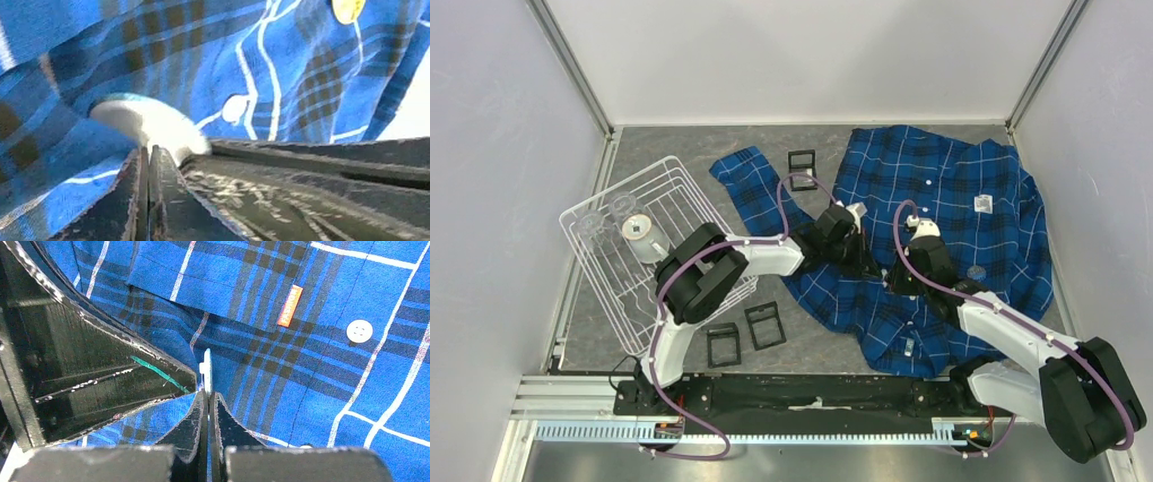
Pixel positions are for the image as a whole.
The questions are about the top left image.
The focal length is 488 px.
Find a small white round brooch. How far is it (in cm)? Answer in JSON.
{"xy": [139, 124], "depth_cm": 14.5}
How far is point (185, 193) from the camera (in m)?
0.106
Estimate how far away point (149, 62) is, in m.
0.177
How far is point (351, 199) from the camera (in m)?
0.126
